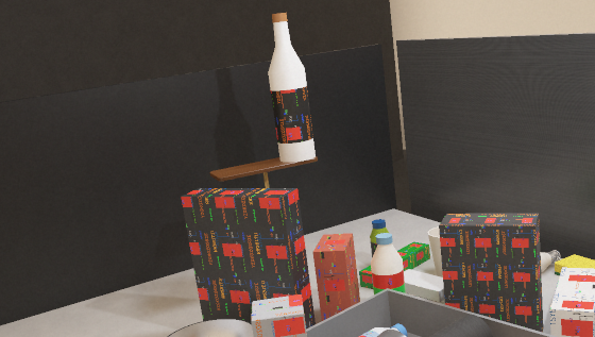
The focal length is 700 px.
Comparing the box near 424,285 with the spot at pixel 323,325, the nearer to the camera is the spot at pixel 323,325.
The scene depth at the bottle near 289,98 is 1.44 m.
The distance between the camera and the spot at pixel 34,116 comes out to 1.52 m.
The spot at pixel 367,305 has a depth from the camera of 1.23 m.
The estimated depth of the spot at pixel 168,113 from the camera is 1.66 m.
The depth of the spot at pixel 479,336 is 1.04 m.
